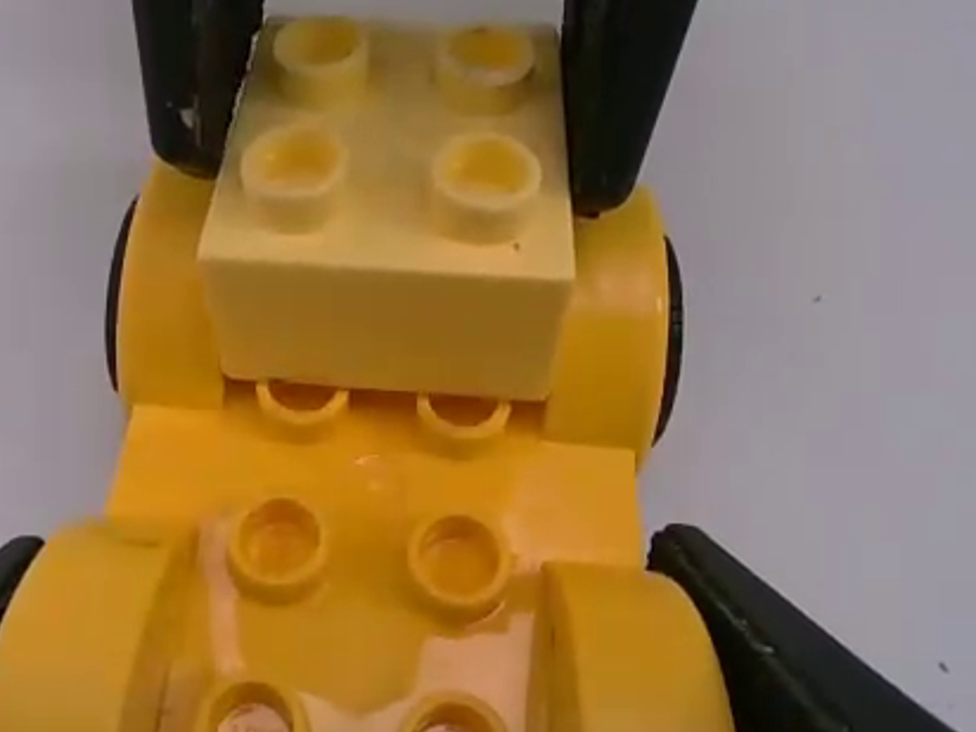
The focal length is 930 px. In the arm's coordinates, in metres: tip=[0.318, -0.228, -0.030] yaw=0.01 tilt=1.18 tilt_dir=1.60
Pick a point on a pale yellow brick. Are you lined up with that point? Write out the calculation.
Pale yellow brick: at (394, 325)
Where the gripper would land if it went straight down: (356, 584)
Offset right in the picture: about 0.005 m
Offset up in the picture: about 0.015 m
Picture right, in the arm's axes = (cos(yaw), sin(yaw)) = (cos(0.01), sin(0.01)) = (1.000, 0.010)
Picture up, in the arm's axes = (-sin(yaw), cos(yaw)) = (-0.010, 1.000)
Move = offset right * picture right + offset up * picture up = 0.005 * (1.000, 0.010) + 0.015 * (-0.010, 1.000) = (0.005, 0.015) m
Target = tip + move = (0.318, -0.228) + (0.005, 0.015) = (0.323, -0.213) m
Distance to move = sqrt(0.005^2 + 0.015^2) = 0.016 m
Lined up (within 0.02 m)? 0.016 < 0.02, so yes
